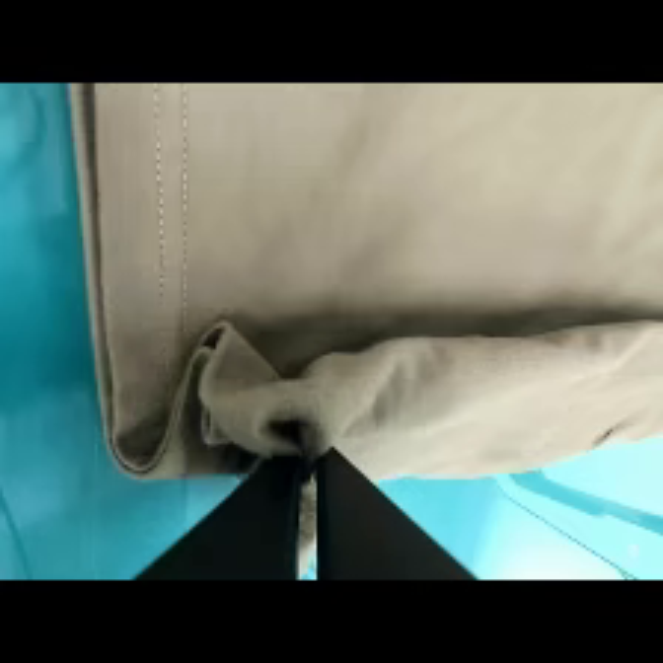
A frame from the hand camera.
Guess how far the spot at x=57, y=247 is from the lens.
171 mm
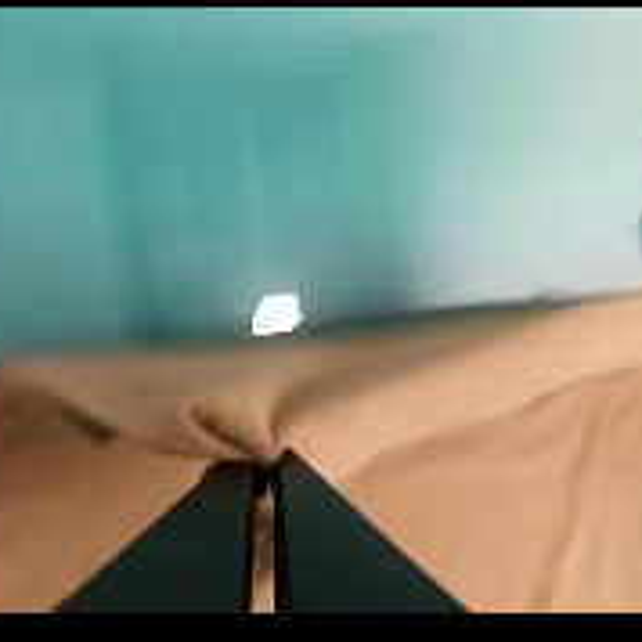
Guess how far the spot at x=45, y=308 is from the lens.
240 mm
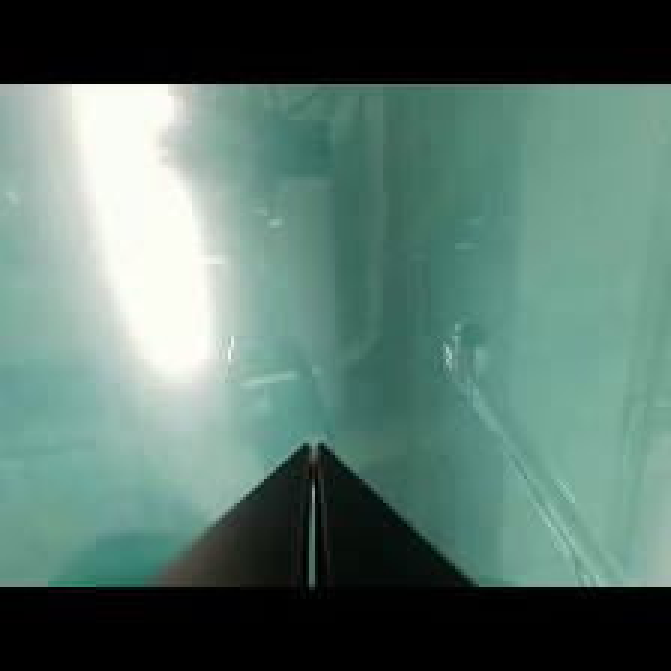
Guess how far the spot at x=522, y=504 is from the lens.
397 mm
